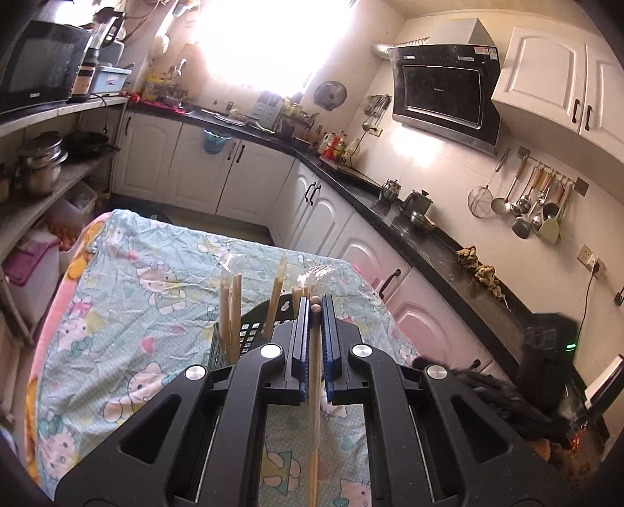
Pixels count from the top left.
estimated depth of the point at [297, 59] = 1.7 m
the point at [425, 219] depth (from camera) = 1.0 m
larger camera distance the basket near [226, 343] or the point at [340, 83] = The point at [340, 83]
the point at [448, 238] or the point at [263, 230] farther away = The point at [263, 230]
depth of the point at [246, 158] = 1.5 m
